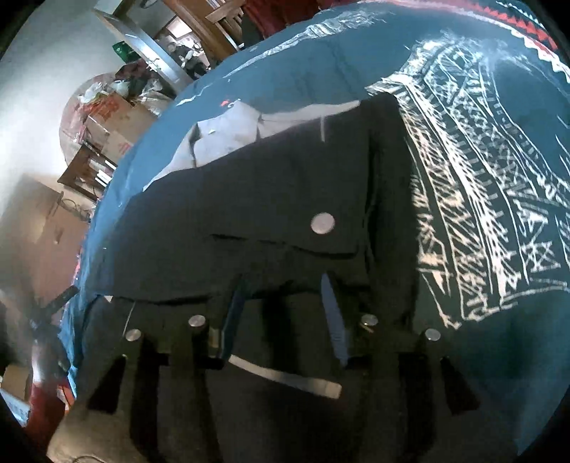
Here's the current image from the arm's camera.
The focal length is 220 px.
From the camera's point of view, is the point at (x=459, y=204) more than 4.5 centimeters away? yep
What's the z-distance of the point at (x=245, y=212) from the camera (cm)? around 17.9 centimeters
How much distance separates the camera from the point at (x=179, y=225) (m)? around 0.220 meters
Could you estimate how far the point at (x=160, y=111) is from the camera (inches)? around 63.0 inches
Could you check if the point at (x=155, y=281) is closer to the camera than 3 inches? nope
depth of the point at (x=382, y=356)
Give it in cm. around 5.9 centimeters
